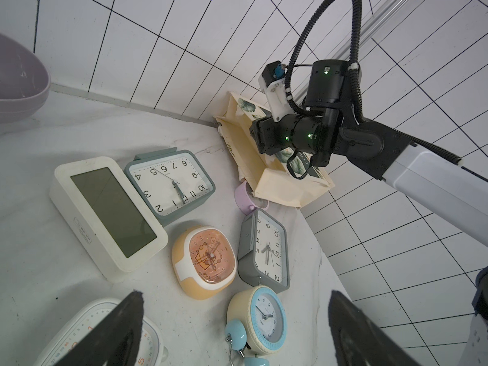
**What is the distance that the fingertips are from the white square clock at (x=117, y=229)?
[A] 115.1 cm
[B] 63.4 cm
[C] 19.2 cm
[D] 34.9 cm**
C

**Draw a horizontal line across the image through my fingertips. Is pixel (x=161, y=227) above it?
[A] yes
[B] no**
A

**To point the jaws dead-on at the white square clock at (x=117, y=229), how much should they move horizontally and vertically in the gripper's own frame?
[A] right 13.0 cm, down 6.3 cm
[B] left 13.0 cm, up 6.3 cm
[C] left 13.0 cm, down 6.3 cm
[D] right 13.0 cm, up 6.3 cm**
C

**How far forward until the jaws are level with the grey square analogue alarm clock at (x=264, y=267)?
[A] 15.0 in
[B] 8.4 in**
B

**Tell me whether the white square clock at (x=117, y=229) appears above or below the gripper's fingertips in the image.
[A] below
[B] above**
B

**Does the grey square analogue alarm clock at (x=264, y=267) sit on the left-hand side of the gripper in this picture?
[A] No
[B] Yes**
A

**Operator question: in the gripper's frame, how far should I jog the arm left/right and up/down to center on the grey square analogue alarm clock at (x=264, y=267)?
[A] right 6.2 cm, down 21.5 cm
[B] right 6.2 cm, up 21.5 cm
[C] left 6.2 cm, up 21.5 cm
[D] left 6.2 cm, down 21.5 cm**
A

